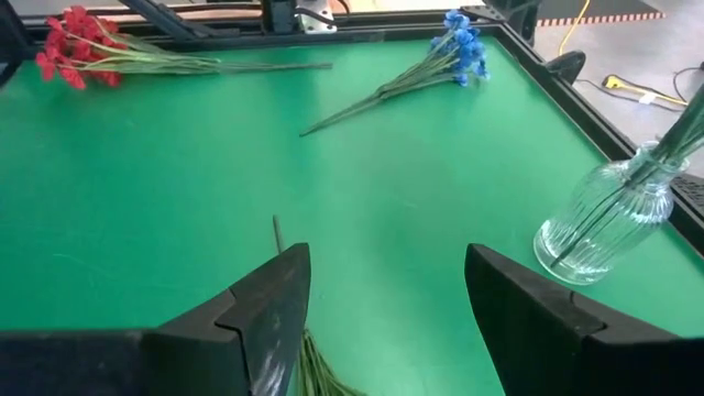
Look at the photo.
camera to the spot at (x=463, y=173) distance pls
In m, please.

0.394

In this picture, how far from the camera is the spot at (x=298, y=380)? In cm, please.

24.8

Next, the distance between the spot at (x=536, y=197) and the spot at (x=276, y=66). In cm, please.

37.9

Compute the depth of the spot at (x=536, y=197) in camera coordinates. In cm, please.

37.7

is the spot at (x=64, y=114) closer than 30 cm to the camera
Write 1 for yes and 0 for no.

0

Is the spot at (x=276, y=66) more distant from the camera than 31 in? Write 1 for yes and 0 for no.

0

